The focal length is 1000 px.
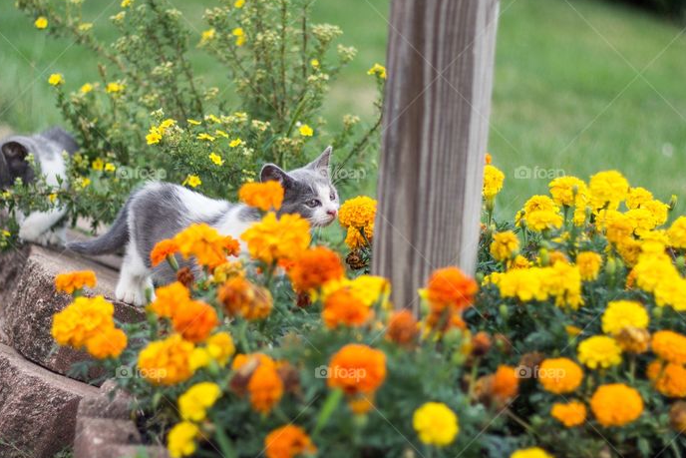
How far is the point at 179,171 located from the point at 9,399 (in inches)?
44.2

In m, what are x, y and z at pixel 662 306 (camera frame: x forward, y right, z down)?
(2.57, 0.81, 0.20)

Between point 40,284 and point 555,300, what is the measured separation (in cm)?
171

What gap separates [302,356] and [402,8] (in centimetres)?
87

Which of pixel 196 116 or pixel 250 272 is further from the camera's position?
pixel 196 116

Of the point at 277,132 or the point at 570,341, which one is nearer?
the point at 570,341

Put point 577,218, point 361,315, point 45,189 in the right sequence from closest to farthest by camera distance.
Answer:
point 361,315 < point 577,218 < point 45,189

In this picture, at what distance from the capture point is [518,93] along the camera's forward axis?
8.20 metres

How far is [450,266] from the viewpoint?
250cm

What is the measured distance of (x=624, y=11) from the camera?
12565 mm

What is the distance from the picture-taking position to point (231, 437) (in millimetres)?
2363

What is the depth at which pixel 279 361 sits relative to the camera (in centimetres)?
230

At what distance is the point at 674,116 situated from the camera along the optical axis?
8.27m

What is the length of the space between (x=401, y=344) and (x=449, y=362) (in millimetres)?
157

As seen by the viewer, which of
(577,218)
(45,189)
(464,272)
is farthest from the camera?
(45,189)

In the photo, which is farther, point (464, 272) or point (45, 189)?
point (45, 189)

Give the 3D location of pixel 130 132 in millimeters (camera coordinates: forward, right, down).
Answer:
(4235, -907, -412)

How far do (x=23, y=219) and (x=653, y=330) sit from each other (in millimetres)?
2562

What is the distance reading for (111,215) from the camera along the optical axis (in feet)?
12.8

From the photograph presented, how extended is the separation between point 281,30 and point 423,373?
7.01 ft

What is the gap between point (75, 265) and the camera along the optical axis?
12.0 ft

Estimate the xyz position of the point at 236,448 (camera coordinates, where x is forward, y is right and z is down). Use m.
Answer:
(2.25, -0.24, 0.49)

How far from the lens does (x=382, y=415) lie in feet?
7.16
